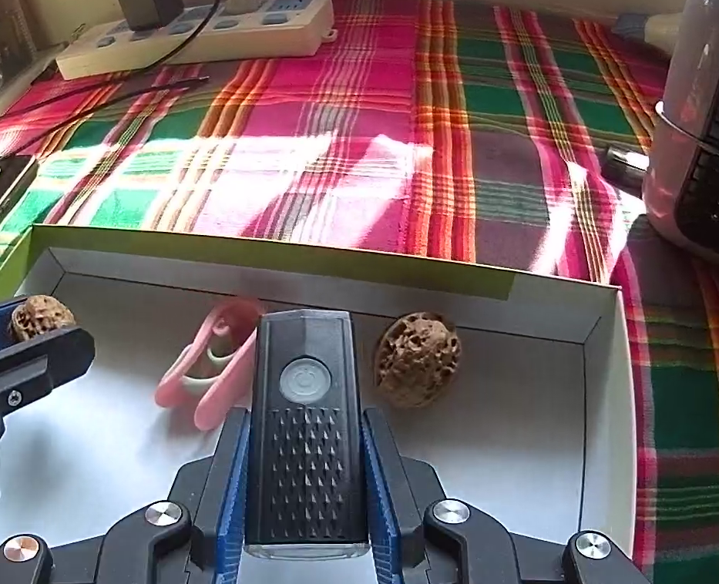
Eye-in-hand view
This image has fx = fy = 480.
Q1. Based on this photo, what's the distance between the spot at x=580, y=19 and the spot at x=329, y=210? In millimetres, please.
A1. 347 mm

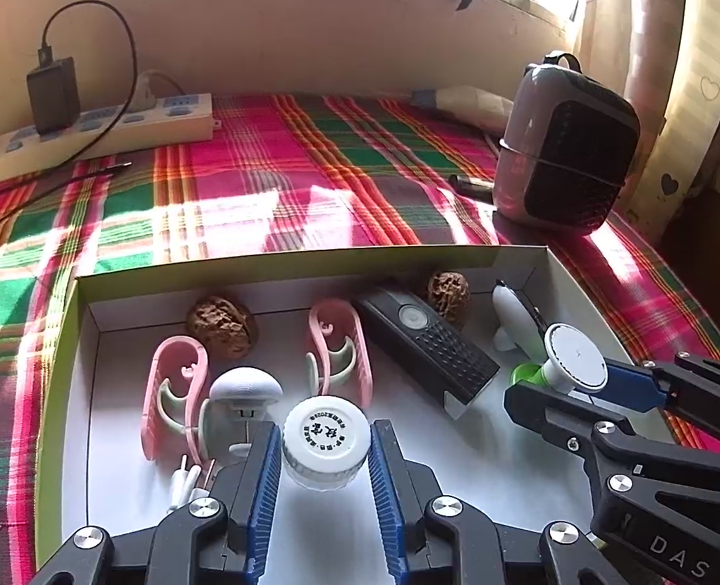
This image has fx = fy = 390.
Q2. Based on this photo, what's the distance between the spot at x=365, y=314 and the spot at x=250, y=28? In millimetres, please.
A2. 390 mm

